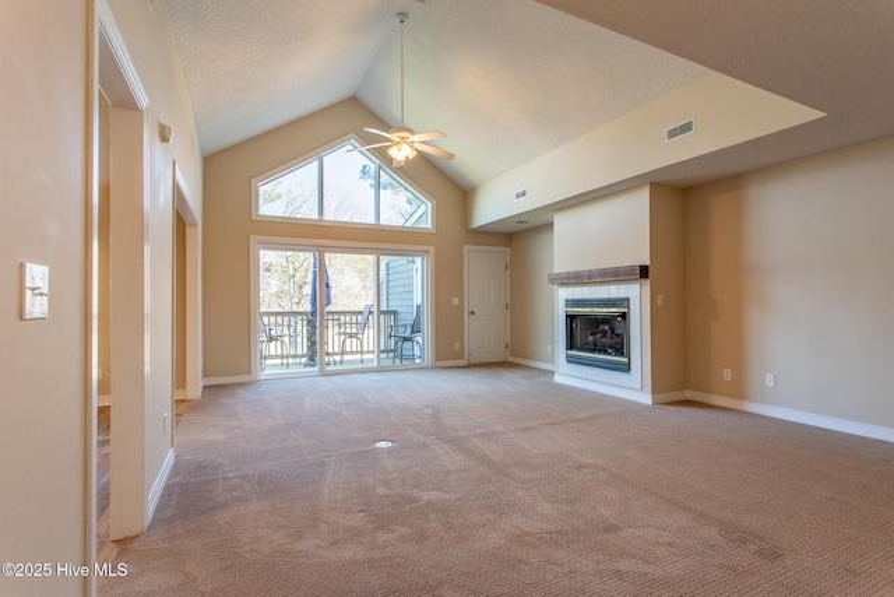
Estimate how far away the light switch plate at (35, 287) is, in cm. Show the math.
Endpoints: (34, 263), (34, 319)
Real size ≈ 13.0 cm
Size in the image = 319 - 263 = 56 px
Focal length ≈ 440 px
Distance = focal length · real size / size in the image = 440 · 13.0 / 56 = 102.1 cm
